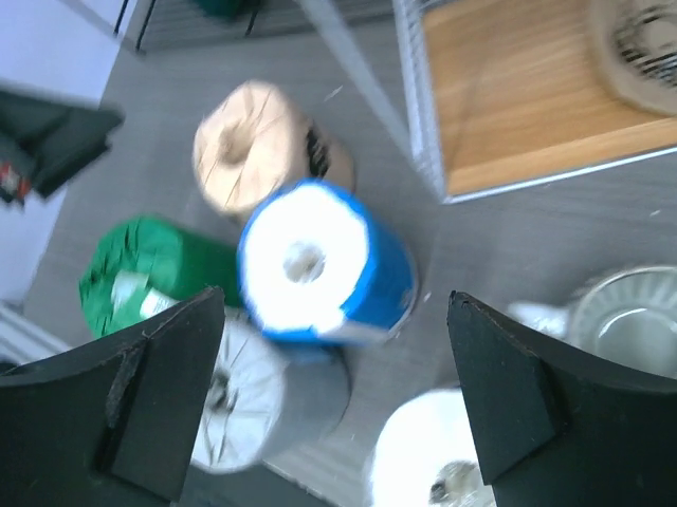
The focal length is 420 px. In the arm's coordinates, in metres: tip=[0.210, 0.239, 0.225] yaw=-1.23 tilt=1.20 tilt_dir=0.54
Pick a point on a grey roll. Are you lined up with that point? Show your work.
Grey roll: pixel (249, 396)
Where the gripper would land if it went straight down: (456, 341)
Gap right in the image: about -0.111 m
Gap up in the image: about -0.040 m
Image right, in the arm's axes = (cos(yaw), sin(yaw)) = (cos(-1.23), sin(-1.23)) = (0.334, -0.942)
Image up, in the arm's axes = (-sin(yaw), cos(yaw)) = (0.942, 0.334)
Move = gap right * image right + gap up * image up = -0.111 * (0.334, -0.942) + (-0.040) * (0.942, 0.334) = (-0.075, 0.091) m
Goal = tip + move = (0.210, 0.239) + (-0.075, 0.091) = (0.135, 0.330) m
Length of the move = sqrt((-0.075)^2 + 0.091^2) = 0.118 m
Lined up (within 0.02 m)? 0.118 >= 0.02, so no
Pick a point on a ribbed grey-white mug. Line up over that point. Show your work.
Ribbed grey-white mug: pixel (624, 317)
Where the gripper would land if it went straight down: (456, 341)
Gap right in the image: about 0.115 m
Gap up in the image: about 0.012 m
Image right, in the arm's axes = (cos(yaw), sin(yaw)) = (cos(-1.23), sin(-1.23)) = (0.334, -0.942)
Image up, in the arm's axes = (-sin(yaw), cos(yaw)) = (0.942, 0.334)
Move = gap right * image right + gap up * image up = 0.115 * (0.334, -0.942) + 0.012 * (0.942, 0.334) = (0.050, -0.104) m
Goal = tip + move = (0.210, 0.239) + (0.050, -0.104) = (0.260, 0.135) m
Length of the move = sqrt(0.050^2 + (-0.104)^2) = 0.115 m
Lined up before the move (within 0.02 m)? 0.115 >= 0.02, so no
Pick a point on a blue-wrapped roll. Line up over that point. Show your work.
Blue-wrapped roll: pixel (317, 270)
Where the gripper would land if it went straight down: (456, 341)
Gap right in the image: about -0.067 m
Gap up in the image: about 0.041 m
Image right, in the arm's axes = (cos(yaw), sin(yaw)) = (cos(-1.23), sin(-1.23)) = (0.334, -0.942)
Image up, in the arm's axes = (-sin(yaw), cos(yaw)) = (0.942, 0.334)
Move = gap right * image right + gap up * image up = -0.067 * (0.334, -0.942) + 0.041 * (0.942, 0.334) = (0.016, 0.077) m
Goal = tip + move = (0.210, 0.239) + (0.016, 0.077) = (0.226, 0.316) m
Length of the move = sqrt(0.016^2 + 0.077^2) = 0.079 m
Lined up before the move (within 0.02 m)? 0.079 >= 0.02, so no
